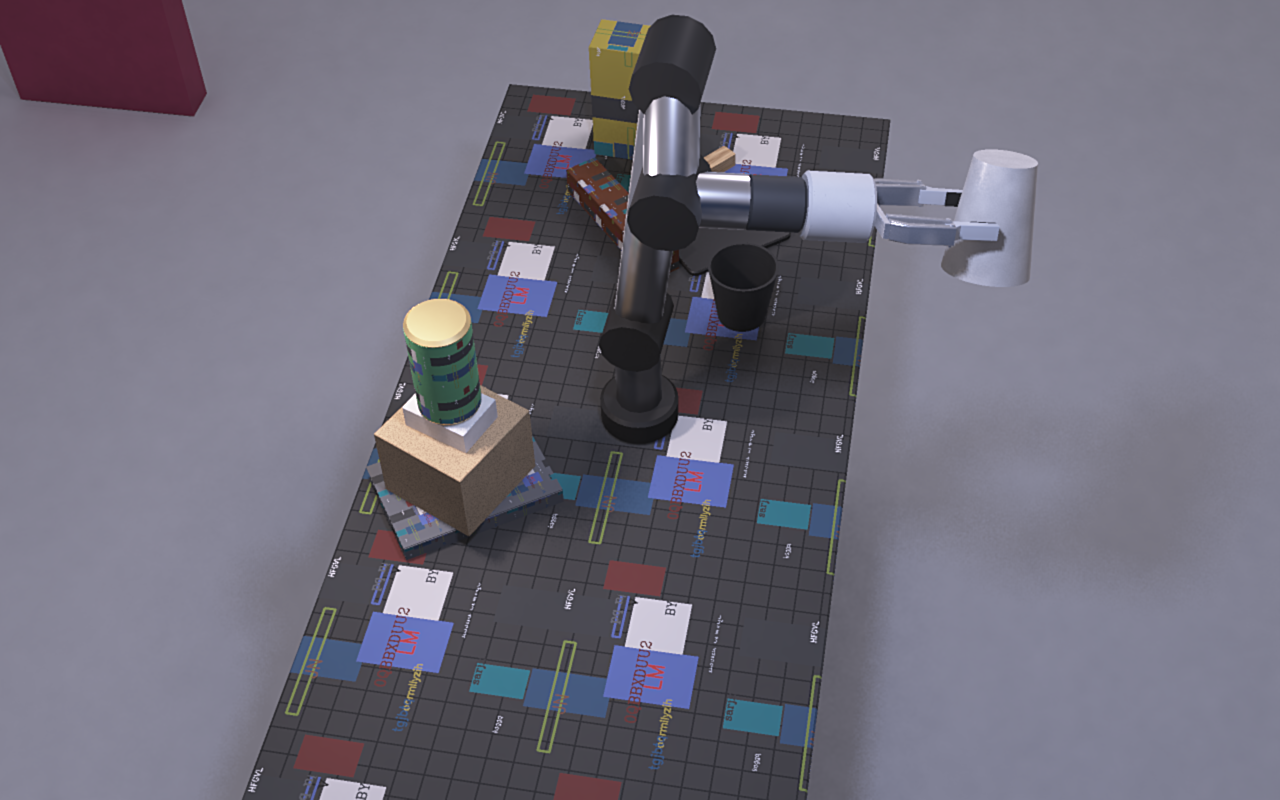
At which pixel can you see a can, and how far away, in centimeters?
(443, 361), 160.5 centimeters

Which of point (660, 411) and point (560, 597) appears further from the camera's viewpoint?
point (660, 411)

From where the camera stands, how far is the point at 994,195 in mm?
1511

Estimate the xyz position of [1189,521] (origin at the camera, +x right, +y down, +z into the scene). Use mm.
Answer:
(841, 186, 2530)

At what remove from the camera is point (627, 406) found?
1823mm

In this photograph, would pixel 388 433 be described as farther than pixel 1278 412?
No

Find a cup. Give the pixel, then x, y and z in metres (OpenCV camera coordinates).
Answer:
(1004, 205), at (0.333, -0.178, 1.511)

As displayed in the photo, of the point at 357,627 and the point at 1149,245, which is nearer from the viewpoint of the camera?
the point at 357,627

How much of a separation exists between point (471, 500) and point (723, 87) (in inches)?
69.32

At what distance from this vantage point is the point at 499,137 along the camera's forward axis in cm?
220.5

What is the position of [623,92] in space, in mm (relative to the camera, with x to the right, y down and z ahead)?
(-21, -389, 2088)

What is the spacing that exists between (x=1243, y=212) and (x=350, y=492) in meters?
1.670

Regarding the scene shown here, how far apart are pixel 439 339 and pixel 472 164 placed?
1597 mm

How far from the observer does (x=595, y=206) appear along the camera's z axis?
2066mm

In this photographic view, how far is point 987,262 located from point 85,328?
6.073 feet

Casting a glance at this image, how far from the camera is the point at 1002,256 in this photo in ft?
5.009

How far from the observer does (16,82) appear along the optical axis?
3261 millimetres

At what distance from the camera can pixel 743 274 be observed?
6.449 feet

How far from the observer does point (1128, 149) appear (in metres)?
3.119
